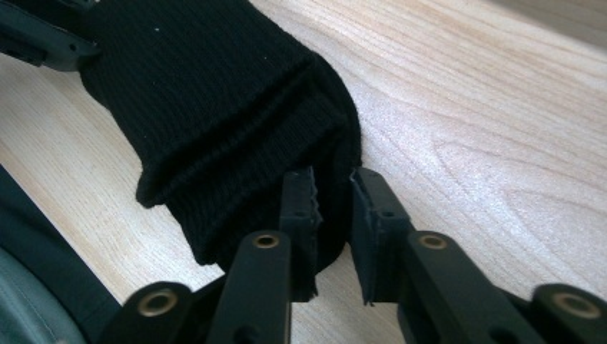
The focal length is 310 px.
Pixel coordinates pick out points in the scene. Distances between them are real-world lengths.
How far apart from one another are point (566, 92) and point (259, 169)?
107 mm

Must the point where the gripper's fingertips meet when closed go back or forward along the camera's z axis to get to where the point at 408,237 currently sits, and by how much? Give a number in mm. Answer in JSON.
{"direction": "back", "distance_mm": 46}

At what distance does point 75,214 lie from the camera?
152mm

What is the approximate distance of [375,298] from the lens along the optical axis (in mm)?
72

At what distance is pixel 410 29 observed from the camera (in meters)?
0.122

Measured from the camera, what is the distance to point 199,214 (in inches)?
3.92

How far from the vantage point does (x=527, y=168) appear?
10.5cm

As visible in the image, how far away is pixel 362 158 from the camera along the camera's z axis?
12.0cm

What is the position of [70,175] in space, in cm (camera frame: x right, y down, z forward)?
(-11.7, 0.2, 15.6)

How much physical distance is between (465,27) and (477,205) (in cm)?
6.7

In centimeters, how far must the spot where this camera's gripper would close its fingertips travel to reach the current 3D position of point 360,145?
2.2

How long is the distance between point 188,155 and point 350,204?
5.3 cm

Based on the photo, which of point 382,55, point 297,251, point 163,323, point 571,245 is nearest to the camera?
point 163,323

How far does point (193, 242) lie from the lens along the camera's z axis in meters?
0.100

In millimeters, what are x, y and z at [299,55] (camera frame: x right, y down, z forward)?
(-1, -37, 98)

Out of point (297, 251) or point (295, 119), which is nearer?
point (297, 251)

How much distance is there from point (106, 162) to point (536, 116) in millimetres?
183

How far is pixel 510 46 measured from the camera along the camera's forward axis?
11.2 cm

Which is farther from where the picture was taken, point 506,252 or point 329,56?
point 329,56

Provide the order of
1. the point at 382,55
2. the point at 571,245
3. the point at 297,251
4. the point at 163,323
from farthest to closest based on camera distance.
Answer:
the point at 382,55 > the point at 571,245 > the point at 297,251 > the point at 163,323

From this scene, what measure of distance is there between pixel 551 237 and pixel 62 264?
237 mm

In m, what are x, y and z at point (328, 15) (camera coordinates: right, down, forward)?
(0.011, -0.067, 0.132)

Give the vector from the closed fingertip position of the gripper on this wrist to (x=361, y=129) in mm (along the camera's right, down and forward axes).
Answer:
(14, -23, 10)

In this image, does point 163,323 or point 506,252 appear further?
point 506,252

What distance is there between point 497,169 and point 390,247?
0.065 metres

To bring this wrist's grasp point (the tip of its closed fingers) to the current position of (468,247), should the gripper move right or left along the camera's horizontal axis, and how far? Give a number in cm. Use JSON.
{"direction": "right", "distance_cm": 4.8}

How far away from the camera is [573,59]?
0.106 metres
